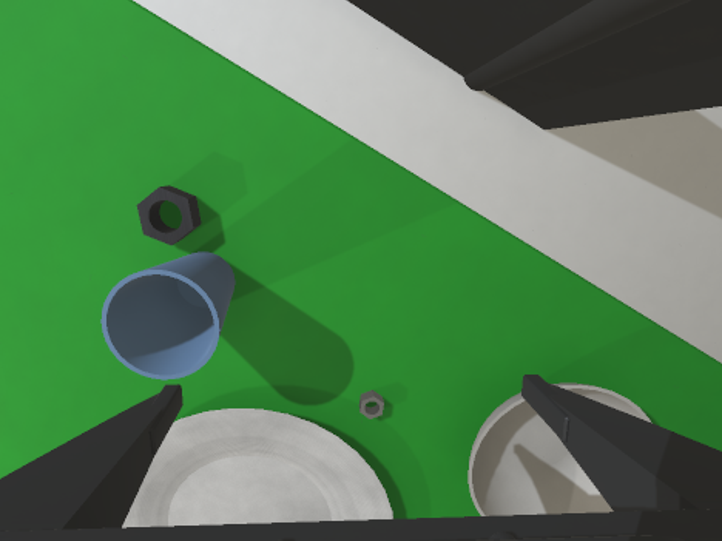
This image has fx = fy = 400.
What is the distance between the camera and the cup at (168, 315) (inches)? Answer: 11.3 inches
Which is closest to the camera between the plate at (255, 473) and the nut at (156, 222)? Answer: the nut
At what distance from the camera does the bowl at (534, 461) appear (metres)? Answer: 0.387 metres
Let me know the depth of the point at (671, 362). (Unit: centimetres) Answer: 37.6 centimetres
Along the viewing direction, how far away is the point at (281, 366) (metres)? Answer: 0.343 metres
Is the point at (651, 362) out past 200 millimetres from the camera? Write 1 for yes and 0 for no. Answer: 1
